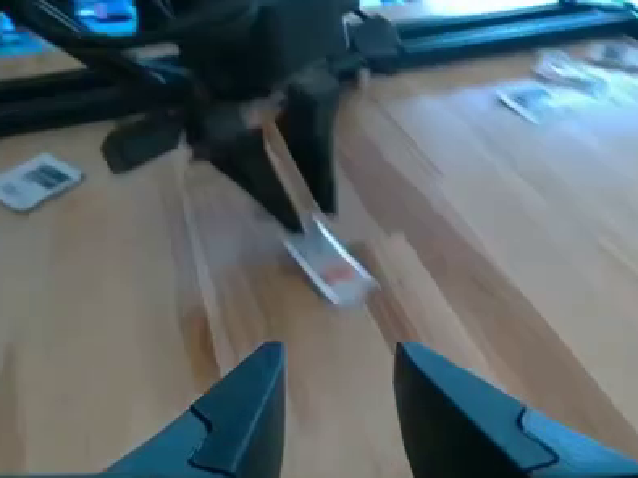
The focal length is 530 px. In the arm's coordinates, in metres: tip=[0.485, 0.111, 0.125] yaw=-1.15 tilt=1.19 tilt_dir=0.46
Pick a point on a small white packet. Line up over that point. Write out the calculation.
Small white packet: pixel (41, 176)
Where the gripper would land: below the image
Gap right in the image ≈ -0.216 m
Gap up in the image ≈ 0.266 m
Image right, in the arm's axes = (cos(yaw), sin(yaw)) = (cos(-1.15), sin(-1.15)) = (0.408, -0.913)
Image up, in the arm's axes = (-sin(yaw), cos(yaw)) = (0.913, 0.408)
Move = gap right × image right + gap up × image up = -0.216 × (0.408, -0.913) + 0.266 × (0.913, 0.408) = (0.155, 0.306) m
Target = tip + move = (0.485, 0.111) + (0.155, 0.306) = (0.640, 0.417) m
Length of the move = √(0.155² + 0.306²) = 0.343 m
Lined up to begin with (within 0.02 m)? 0.343 ≥ 0.02, so no
